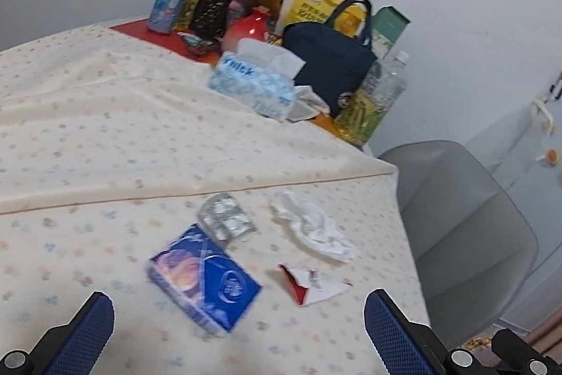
Question: In the picture, if the crumpled white tissue slid a little to the left, would the sideways gap between the crumpled white tissue and the silver blister pack widen?
a) yes
b) no
Answer: b) no

Question: If the arms must not cross, with one working from the image's left and the other from its right, which object goes to the right arm, the silver blister pack or the crumpled white tissue?
a) the silver blister pack
b) the crumpled white tissue
Answer: b) the crumpled white tissue

Question: In a camera frame with z pointing forward, is the z-offset from the crumpled white tissue to the blue packet at (204, 284) negative or positive?
a) negative
b) positive
Answer: a) negative

Question: Viewed upside down, would the blue packet at (204, 284) look higher in the photo than the crumpled white tissue?
a) no
b) yes
Answer: b) yes

